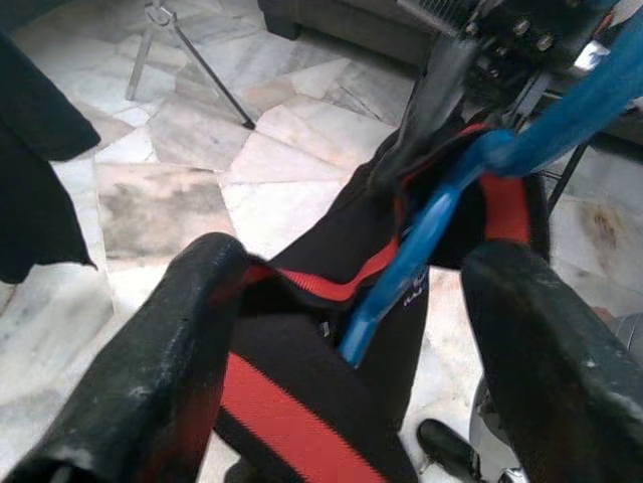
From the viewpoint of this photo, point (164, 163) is 112 centimeters away.
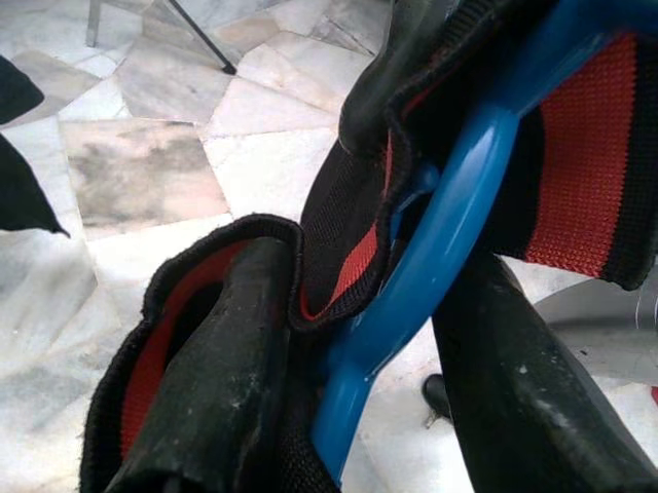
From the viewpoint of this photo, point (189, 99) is 108 centimeters away.
